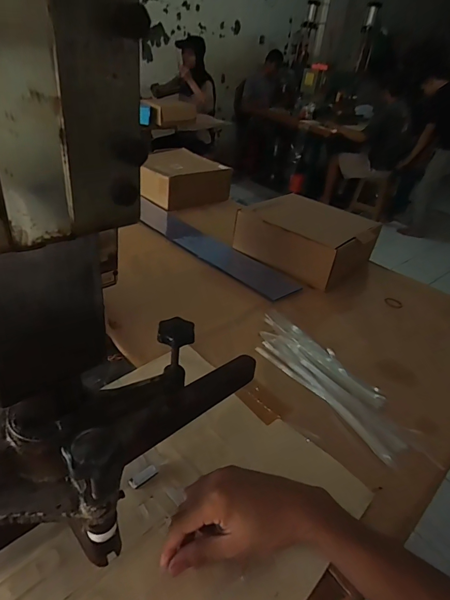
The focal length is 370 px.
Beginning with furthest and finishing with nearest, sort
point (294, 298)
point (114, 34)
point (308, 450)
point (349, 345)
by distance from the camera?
point (294, 298) > point (349, 345) > point (308, 450) > point (114, 34)

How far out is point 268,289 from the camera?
2.477 feet

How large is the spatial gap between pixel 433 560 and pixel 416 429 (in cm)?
105.5

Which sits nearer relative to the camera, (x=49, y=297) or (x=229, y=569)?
(x=49, y=297)

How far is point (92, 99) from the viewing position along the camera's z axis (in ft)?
0.55

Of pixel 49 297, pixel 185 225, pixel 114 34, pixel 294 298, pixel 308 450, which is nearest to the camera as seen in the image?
pixel 114 34

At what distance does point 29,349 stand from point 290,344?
45.9cm

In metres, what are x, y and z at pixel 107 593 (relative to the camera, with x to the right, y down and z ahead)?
(-0.100, 0.251, 0.317)

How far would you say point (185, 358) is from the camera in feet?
1.87

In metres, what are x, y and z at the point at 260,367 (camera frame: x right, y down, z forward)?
(0.055, 0.103, 0.565)

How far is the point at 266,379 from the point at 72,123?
17.70 inches

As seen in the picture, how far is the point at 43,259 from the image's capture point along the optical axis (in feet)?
0.64

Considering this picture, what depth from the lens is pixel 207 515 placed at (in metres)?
0.32

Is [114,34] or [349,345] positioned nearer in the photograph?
[114,34]

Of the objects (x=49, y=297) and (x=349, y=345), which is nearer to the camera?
(x=49, y=297)

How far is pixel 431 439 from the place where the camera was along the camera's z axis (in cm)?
47.7

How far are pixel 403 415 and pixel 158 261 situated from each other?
537 mm

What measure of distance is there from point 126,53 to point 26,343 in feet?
0.52

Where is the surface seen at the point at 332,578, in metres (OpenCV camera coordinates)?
(0.101, 0.262, 0.348)

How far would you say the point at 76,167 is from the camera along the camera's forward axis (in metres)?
0.18

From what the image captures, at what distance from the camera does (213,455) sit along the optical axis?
1.430 ft

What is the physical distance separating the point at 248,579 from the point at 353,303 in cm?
53.8

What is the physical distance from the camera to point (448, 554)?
117.7 cm
